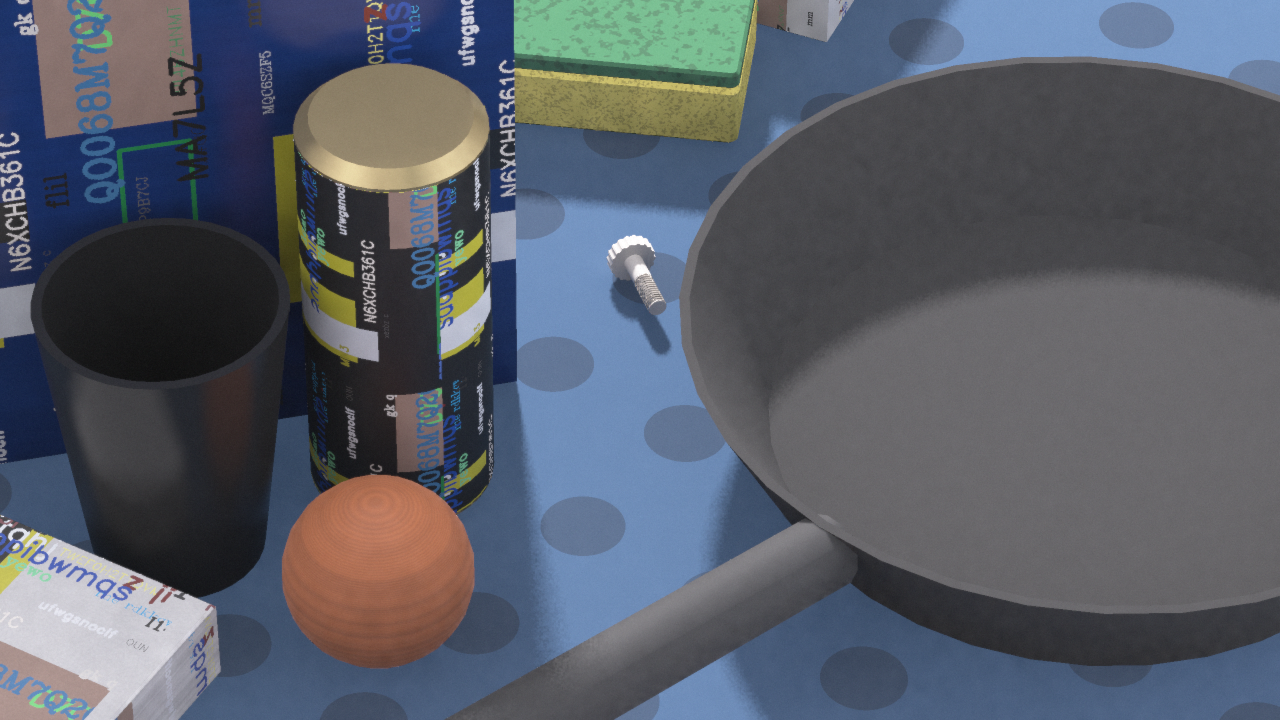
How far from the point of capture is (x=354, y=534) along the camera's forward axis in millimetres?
1217

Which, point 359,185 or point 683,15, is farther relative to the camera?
point 683,15

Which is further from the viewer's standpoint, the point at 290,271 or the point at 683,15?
the point at 683,15

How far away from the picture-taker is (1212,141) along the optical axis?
1.379 meters

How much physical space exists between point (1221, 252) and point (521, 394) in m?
0.222

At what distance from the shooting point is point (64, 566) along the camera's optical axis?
1.240 meters

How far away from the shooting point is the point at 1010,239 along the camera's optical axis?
1382mm

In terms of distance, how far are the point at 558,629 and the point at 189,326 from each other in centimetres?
13.4

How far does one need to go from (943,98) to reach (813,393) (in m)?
0.110

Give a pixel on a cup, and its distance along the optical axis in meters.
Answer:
[177, 440], 1.217 meters

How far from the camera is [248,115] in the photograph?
124.5 cm

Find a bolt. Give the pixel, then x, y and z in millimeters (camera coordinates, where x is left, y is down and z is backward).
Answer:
[636,268], at (1, -28, -1361)

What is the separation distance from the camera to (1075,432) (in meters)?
1.319

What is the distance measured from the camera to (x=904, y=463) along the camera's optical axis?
1.308 meters

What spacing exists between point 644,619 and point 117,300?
18.6cm

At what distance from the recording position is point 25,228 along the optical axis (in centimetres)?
125.2

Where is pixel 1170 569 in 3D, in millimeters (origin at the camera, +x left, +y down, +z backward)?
(-150, 59, -1277)

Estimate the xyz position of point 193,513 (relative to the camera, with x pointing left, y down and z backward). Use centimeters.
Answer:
(12.3, 4.2, -124.2)

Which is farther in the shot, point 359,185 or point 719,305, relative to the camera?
point 719,305
